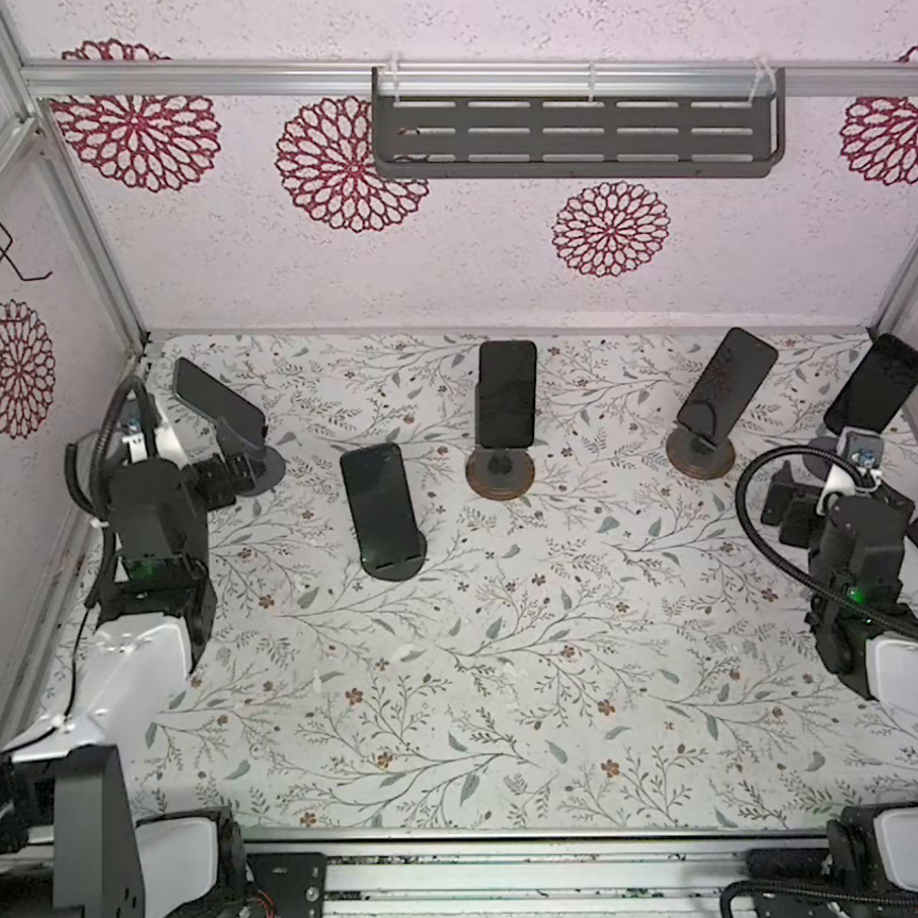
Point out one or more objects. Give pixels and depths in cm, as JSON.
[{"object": "black phone on wood-rim stand", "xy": [720, 397], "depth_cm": 102.3}, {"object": "black phone on centre stand", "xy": [504, 406], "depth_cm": 99.8}, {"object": "dark grey round stand", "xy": [397, 556], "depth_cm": 93.3}, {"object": "centre wood-rim phone stand", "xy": [496, 474], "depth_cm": 106.3}]
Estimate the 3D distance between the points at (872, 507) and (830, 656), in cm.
13.7
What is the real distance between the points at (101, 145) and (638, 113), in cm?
68.5
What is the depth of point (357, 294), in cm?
123.2
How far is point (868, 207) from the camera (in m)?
1.13
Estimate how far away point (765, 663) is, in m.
0.91
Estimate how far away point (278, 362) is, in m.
1.21
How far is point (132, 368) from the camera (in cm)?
126.0
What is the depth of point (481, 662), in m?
0.90
